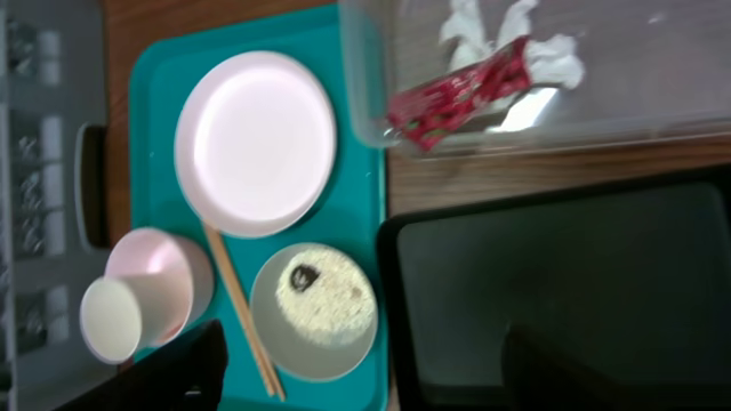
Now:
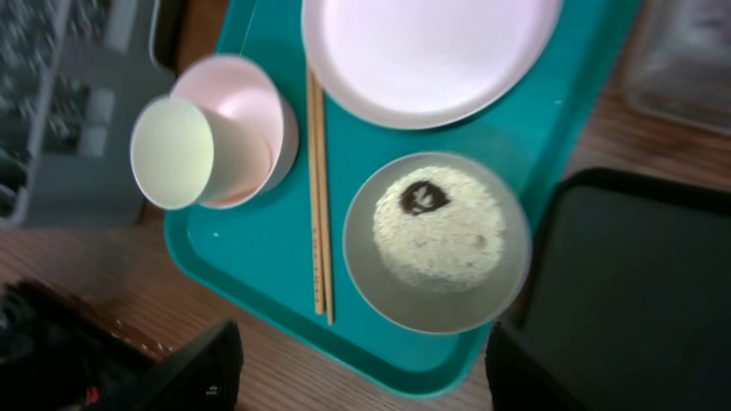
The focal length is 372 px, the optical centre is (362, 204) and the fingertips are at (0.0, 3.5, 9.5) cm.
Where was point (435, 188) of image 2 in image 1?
[306, 269]
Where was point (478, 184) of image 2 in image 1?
[334, 253]
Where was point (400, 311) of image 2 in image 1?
[324, 368]
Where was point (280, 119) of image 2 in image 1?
[184, 262]
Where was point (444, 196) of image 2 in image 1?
[315, 271]
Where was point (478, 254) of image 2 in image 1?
[360, 301]
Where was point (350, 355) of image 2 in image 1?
out of view
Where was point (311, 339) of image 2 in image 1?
out of view
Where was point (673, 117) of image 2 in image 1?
[438, 158]
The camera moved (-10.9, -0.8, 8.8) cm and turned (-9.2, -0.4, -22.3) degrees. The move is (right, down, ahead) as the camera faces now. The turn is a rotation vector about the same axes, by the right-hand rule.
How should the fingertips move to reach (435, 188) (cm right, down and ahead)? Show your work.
Same point in image 1: (306, 269)
Lens distortion: small
With the camera's turn undone = (306, 269) rotated by (9.2, 0.4, 22.3) degrees = (300, 185)
Shift in x = 300 − 435 = -135 px
Pixels from centre = 300 − 362 = -62 px
Depth = (focal length × move right − pixels from centre × move ahead) ÷ shift = (372 × (-10.9) − (-62) × 8.8) ÷ (-135) = (-4054.8 − (-545.6)) ÷ (-135) = -3509.2 ÷ (-135) = 26.0 cm
Right of the camera = (x − centre x) × depth ÷ focal length = (435 − 362) × 26.0 ÷ 372 = 5.1 cm
Down from the camera = (y − centre y) × depth ÷ focal length = (188 − 204) × 26.0 ÷ 372 = -1.1 cm
From the fingertips = (right, down, depth) − fingertips = (5.1, -1.1, 26.0) − (0.0, 3.5, 9.5) = (5.1, -4.6, 16.5) cm
Would the fingertips close on that exact spot? no
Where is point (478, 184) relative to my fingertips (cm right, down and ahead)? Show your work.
Same point in image 1: (334, 253)
Lens distortion: small
With the camera's turn undone = (334, 253) rotated by (9.2, 0.4, 22.3) degrees = (332, 181)
Shift in x = 332 − 478 = -146 px
Pixels from centre = 332 − 362 = -30 px
Depth = (focal length × move right − pixels from centre × move ahead) ÷ shift = (372 × (-10.9) − (-30) × 8.8) ÷ (-146) = (-4054.8 − (-264)) ÷ (-146) = -3790.8 ÷ (-146) = 26.0 cm
Right of the camera = (x − centre x) × depth ÷ focal length = (478 − 362) × 26.0 ÷ 372 = 8.1 cm
Down from the camera = (y − centre y) × depth ÷ focal length = (184 − 204) × 26.0 ÷ 372 = -1.4 cm
From the fingertips = (right, down, depth) − fingertips = (8.1, -1.4, 26.0) − (0.0, 3.5, 9.5) = (8.1, -4.9, 16.5) cm
Would the fingertips close on that exact spot? no
